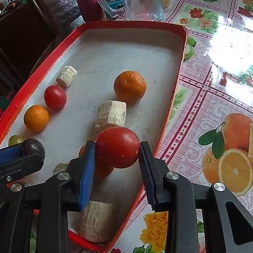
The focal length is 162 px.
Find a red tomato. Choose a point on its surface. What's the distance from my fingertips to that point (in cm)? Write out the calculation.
Where the fingertips would meet: pixel (117, 148), depth ~ 12.9 cm
Red tomato: pixel (118, 147), depth ~ 10.5 cm
Ahead = object depth - fingertip depth = 10.5 - 12.9 = -2.4 cm
Right of the fingertips ~ 0.1 cm
Down from the fingertips ~ -0.8 cm
Total distance = sqrt(ahead**2 + right**2 + down**2) = sqrt((-2.4)**2 + 0.1**2 + (-0.8)**2) = 2.5 cm
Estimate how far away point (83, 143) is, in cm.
17.2
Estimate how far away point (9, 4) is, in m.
0.796
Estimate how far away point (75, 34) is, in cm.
28.8
